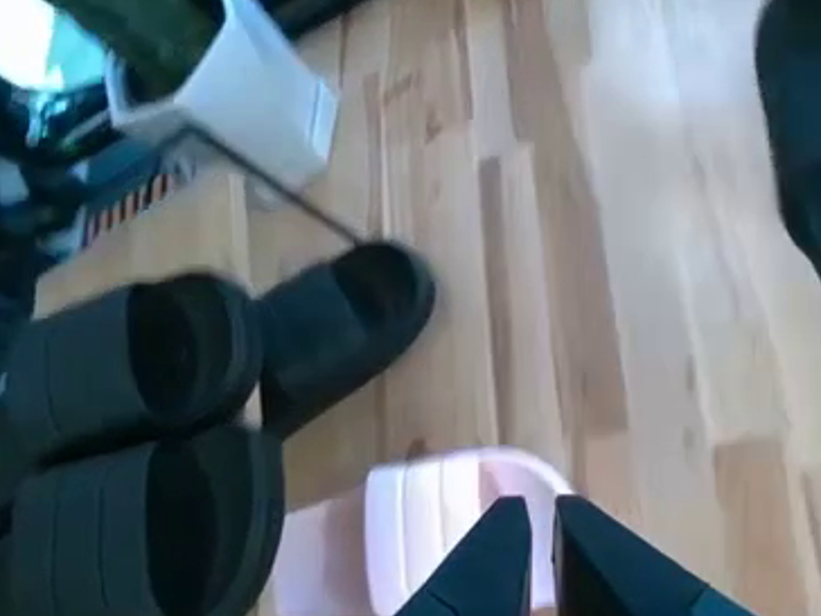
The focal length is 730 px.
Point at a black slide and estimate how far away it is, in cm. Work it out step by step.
Pixel: (343, 312)
Edge pixels: (297, 276), (367, 379)
Size in pixels = √((367 - 297)² + (379 - 276)²) = 125 px
Real size ≈ 9.3 cm
Depth = focal length × real size / size in pixels = 730 × 9.3 / 125 = 54.3 cm
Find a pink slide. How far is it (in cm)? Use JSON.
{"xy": [368, 542], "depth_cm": 43.0}
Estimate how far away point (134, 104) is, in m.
0.571
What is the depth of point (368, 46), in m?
0.658
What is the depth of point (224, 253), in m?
0.437
